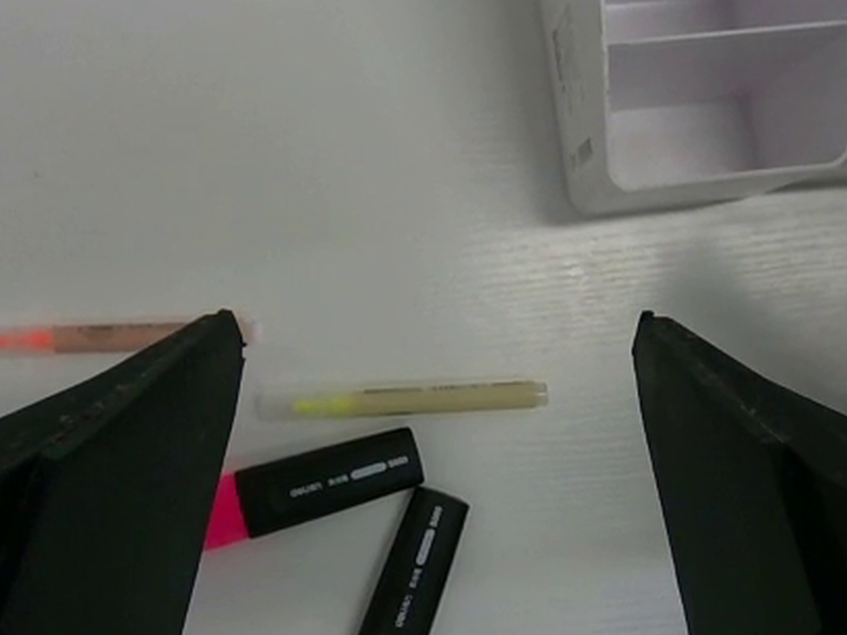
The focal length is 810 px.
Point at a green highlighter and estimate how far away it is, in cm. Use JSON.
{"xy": [392, 605], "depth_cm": 32.0}
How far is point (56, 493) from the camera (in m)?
0.084
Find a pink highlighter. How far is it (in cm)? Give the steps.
Position in the image: (309, 487)
Opposite edges: (299, 453), (317, 517)
Size in the image = √((317 − 299)² + (517 − 453)²) = 66 px
True size ≈ 2.6 cm
Distance = focal length × true size / size in the image = 810 × 2.6 / 66 = 31.9 cm
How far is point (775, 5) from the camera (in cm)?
33.7
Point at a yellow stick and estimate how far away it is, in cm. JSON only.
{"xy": [402, 400], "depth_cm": 33.9}
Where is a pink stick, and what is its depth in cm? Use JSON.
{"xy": [92, 338], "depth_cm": 33.2}
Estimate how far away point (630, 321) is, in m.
0.356
